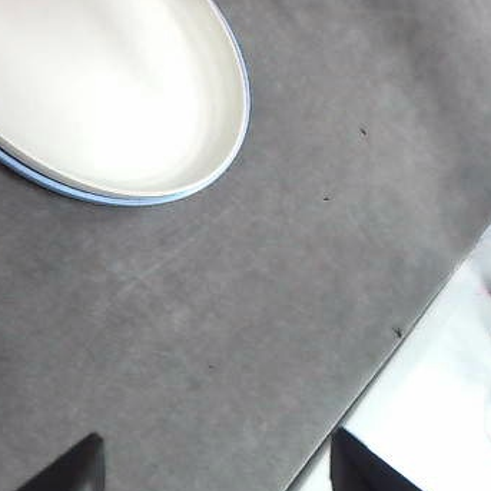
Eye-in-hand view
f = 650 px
Alignment to the white plate at (92, 60), two components please: lateral and vertical. A rough figure will do. Answer in a sentence.
In the plane perpendicular to the gripper's axis, the tool must move to align with the white plate at (92, 60) by 8 cm left and 7 cm up.
Determine the axial distance between the fingertips and the white plate at (92, 60). A rough figure will do. Answer in a sentence.
The fingertips would draw even with the white plate at (92, 60) after a forward move of 32 cm.
